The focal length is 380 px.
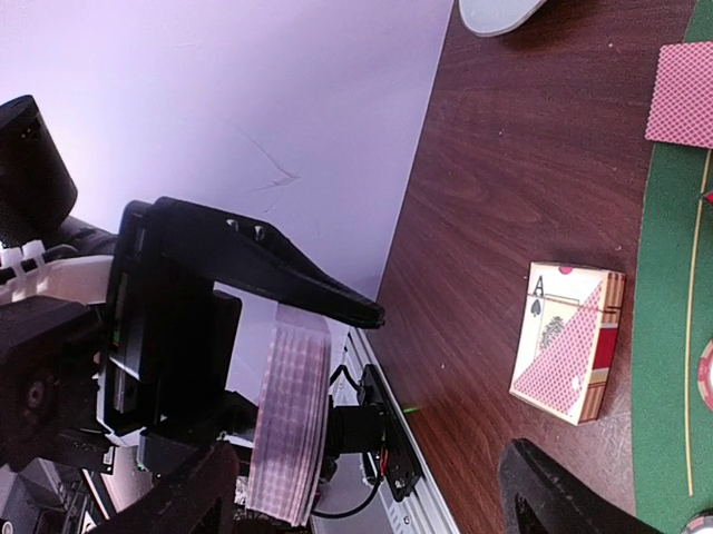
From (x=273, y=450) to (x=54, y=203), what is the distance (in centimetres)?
15.1

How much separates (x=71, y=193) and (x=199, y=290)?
0.090 m

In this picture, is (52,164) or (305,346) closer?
(305,346)

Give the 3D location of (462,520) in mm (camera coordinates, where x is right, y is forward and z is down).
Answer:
(92, 284, 235)

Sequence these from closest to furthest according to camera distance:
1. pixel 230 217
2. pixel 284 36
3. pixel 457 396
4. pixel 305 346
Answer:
1. pixel 305 346
2. pixel 230 217
3. pixel 457 396
4. pixel 284 36

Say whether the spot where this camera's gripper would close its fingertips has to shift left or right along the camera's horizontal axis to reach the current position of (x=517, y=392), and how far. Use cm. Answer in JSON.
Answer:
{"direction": "right", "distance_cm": 10.4}

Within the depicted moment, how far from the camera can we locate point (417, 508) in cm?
35.7

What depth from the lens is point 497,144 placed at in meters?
0.312

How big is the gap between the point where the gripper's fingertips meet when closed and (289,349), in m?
0.038

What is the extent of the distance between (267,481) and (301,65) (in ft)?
1.563

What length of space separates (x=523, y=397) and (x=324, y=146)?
0.400 m

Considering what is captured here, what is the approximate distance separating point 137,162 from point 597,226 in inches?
21.05

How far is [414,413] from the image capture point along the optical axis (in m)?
0.403

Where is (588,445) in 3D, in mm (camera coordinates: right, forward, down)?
(140, 186, 112)

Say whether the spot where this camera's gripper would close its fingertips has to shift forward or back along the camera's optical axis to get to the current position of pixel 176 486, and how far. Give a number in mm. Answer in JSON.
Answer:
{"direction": "back", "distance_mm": 27}

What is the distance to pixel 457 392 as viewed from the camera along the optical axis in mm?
333

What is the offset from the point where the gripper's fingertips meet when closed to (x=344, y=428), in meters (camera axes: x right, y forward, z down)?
(-0.022, 0.326, 0.140)

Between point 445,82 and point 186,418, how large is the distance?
0.432 metres

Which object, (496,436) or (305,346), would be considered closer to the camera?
(305,346)

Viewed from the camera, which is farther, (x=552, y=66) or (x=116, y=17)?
(x=116, y=17)

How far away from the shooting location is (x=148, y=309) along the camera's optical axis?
0.121m

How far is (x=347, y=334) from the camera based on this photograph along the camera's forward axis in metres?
0.659

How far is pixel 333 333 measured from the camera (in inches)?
25.65

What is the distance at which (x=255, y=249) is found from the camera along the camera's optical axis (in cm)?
12.2

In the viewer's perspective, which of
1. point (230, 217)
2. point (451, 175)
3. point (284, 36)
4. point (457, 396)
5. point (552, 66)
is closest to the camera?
point (230, 217)

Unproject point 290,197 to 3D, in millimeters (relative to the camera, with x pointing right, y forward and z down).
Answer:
(-101, 521, -94)

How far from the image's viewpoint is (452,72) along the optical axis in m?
0.395
